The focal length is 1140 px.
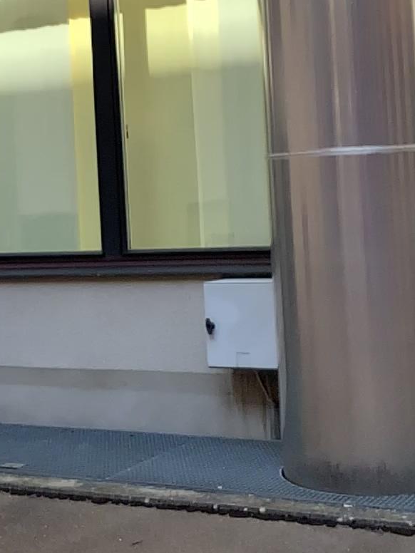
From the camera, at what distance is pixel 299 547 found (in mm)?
4005

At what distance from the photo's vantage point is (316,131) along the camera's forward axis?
437 cm

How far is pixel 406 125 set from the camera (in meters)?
4.47

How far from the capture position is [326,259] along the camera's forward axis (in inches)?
173

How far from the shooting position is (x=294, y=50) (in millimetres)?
4352

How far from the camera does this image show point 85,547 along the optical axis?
4.15 metres

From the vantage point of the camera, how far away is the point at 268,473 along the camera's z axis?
477cm

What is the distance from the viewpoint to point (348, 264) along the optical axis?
14.4 ft
